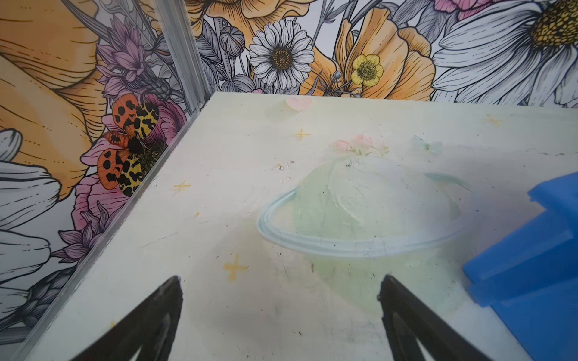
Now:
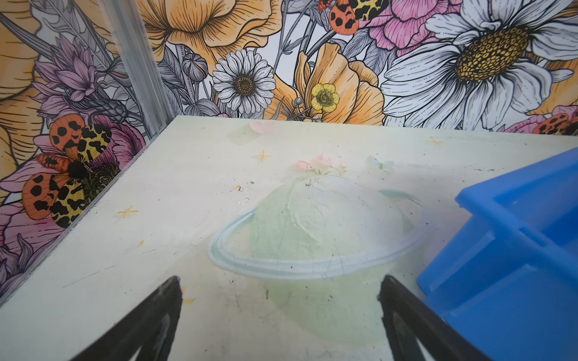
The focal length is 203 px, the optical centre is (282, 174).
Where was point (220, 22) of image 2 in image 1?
out of view
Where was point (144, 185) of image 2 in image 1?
[193, 161]
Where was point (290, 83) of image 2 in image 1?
[329, 55]
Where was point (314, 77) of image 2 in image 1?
[356, 48]
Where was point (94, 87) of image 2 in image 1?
[143, 66]
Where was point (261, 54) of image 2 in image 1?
[300, 24]
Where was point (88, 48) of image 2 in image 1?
[137, 27]
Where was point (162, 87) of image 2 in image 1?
[200, 62]
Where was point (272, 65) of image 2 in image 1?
[311, 36]
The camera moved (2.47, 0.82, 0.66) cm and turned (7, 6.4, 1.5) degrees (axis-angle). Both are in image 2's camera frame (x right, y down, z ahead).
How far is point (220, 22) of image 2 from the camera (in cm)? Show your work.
In image 1: out of view, so can't triangulate
Depth ≈ 35.8 cm
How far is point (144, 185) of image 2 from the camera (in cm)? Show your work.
In image 1: (193, 161)
Lens distortion: small
Corrected for the turn = (193, 161) rotated by (-7, -6.4, -1.5) degrees = (164, 189)
Parallax in x = 164 − 144 = 20 px
Pixels from centre = 164 − 282 = -118 px
Depth = (focal length × move right − pixels from centre × move ahead) / parallax = (203 × 2.47 − (-118) × 0.66) / 20 = (501.41 − (-77.88)) / 20 = 579.29 / 20 = 29.0 cm
